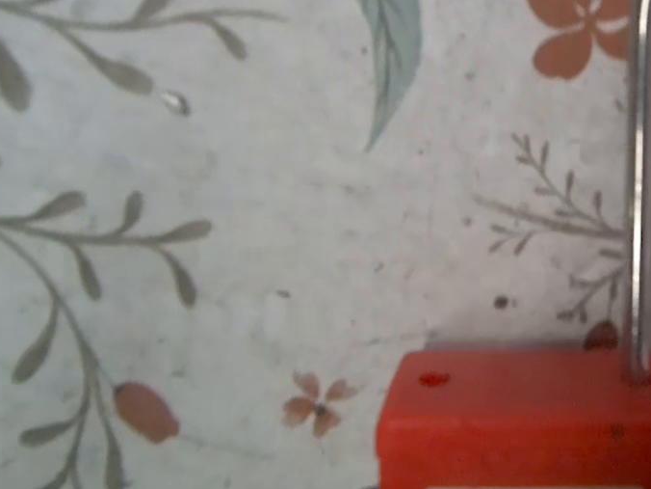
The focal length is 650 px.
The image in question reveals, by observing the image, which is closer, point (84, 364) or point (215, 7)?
point (215, 7)

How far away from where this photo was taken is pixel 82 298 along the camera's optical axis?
0.367 ft

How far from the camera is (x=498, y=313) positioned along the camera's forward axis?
0.098 m

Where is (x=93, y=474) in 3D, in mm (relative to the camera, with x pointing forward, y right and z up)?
(123, -33, -32)

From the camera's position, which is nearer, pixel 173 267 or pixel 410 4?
pixel 410 4

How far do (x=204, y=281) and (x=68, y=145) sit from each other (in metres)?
0.025

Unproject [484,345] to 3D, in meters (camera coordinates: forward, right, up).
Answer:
(0.100, 0.025, -0.015)

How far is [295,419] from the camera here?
11.2 cm

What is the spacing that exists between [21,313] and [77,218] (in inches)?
0.67

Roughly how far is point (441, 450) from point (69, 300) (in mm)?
61

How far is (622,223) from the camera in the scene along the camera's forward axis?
0.290ft

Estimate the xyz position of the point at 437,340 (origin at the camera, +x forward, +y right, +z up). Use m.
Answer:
(0.102, 0.018, -0.014)

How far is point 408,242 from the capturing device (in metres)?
0.097

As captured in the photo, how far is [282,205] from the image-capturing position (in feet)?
0.326

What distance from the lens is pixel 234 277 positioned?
0.345 ft

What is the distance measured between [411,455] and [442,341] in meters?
0.026

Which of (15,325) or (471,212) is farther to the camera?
(15,325)

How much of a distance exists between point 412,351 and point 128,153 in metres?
0.048

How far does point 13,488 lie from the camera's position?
0.127 m

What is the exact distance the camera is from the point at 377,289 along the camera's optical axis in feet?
0.332
